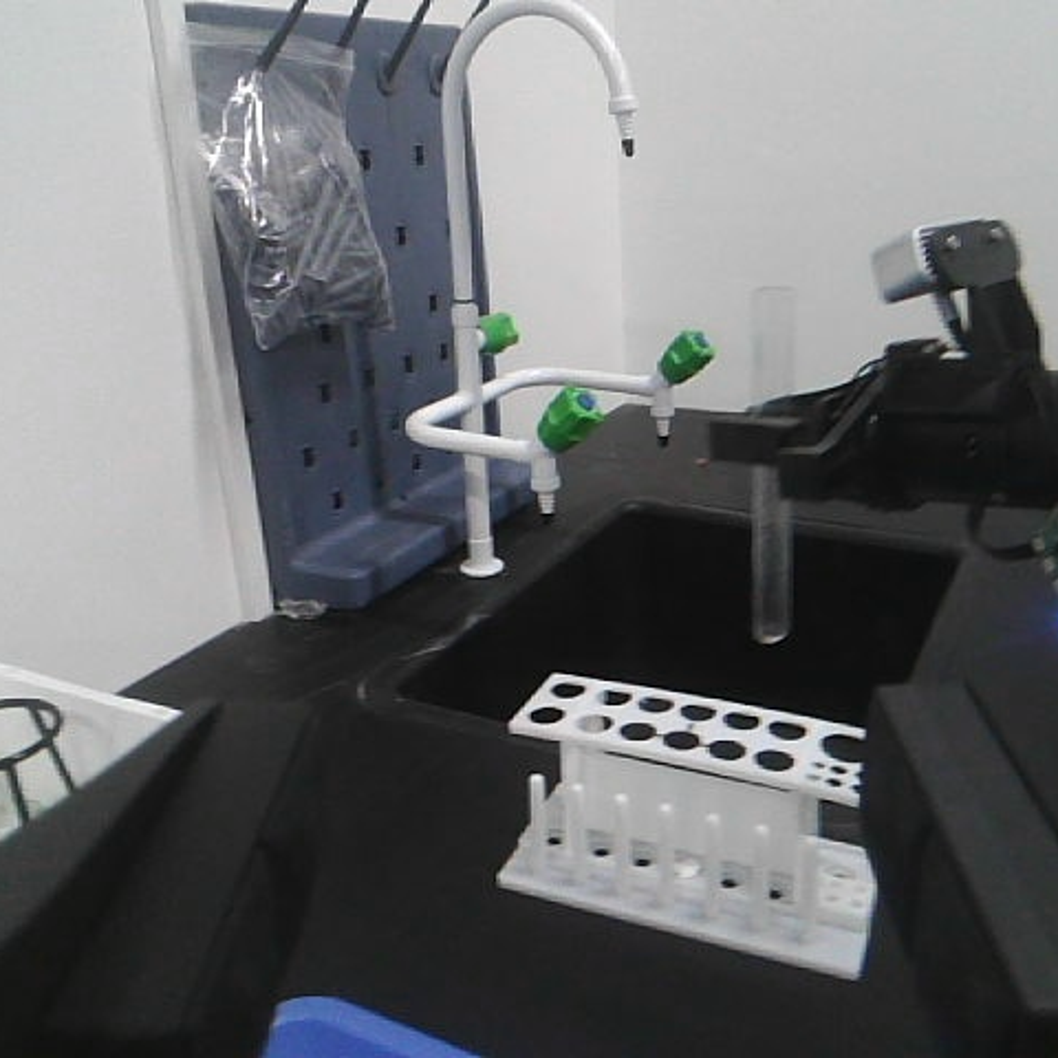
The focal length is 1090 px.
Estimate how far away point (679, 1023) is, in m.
0.573
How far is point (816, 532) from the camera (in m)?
1.223
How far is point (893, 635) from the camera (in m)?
1.207
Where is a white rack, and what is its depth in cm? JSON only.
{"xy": [677, 825], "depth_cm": 63.2}
